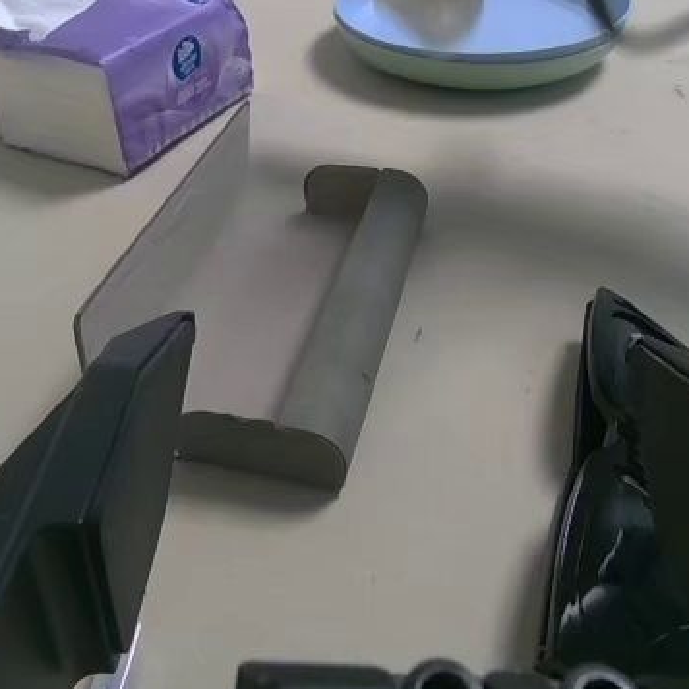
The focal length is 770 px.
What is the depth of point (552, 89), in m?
0.471
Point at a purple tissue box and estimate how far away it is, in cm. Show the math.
Pixel: (103, 93)
Edge pixels: (96, 3), (144, 164)
Size in pixels = sqrt((144 - 96)**2 + (164 - 3)**2) = 168 px
Actual size ~ 8.6 cm
Distance = focal length * actual size / size in pixels = 770 * 8.6 / 168 = 39.4 cm
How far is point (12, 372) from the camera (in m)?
0.290
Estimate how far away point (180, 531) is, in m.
0.235
